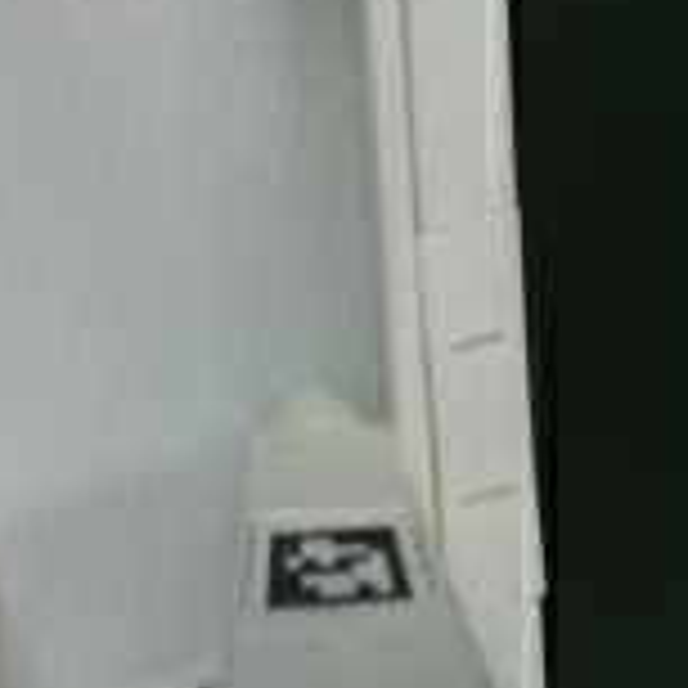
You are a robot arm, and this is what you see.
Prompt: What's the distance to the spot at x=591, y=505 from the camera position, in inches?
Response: 7.4 inches.

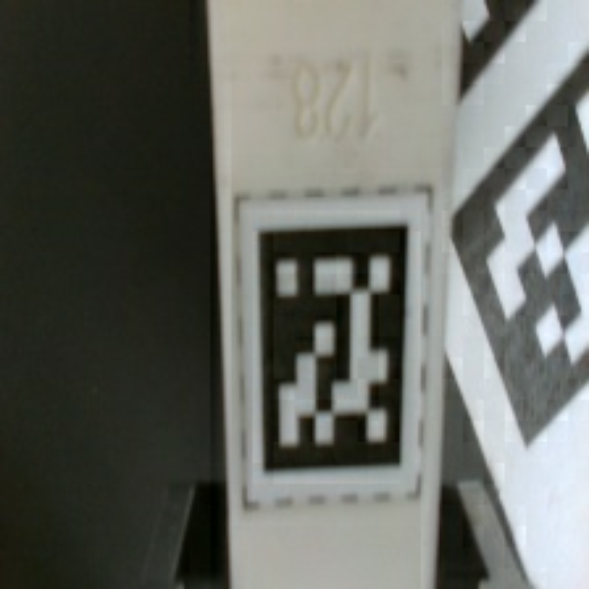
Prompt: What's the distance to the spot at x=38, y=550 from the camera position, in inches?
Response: 5.2 inches.

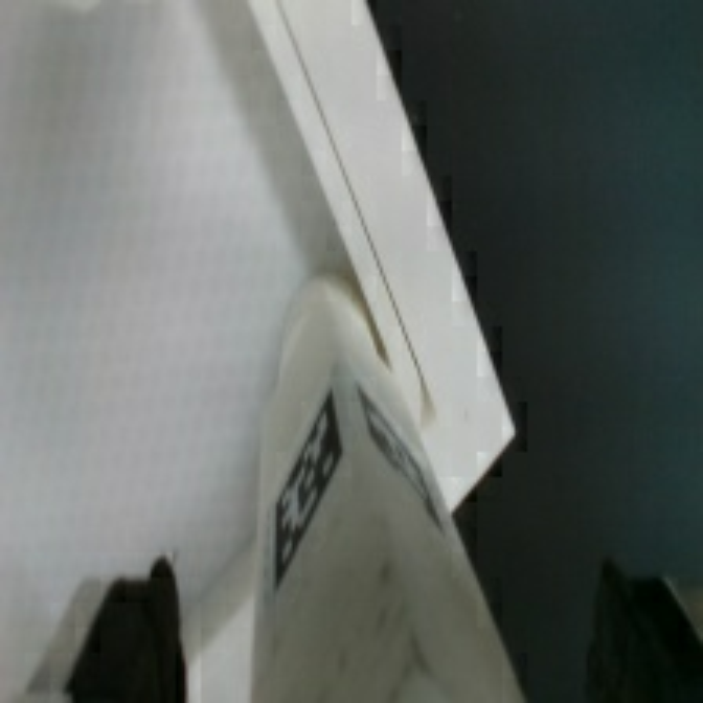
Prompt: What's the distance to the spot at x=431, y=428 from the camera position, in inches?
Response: 6.6 inches.

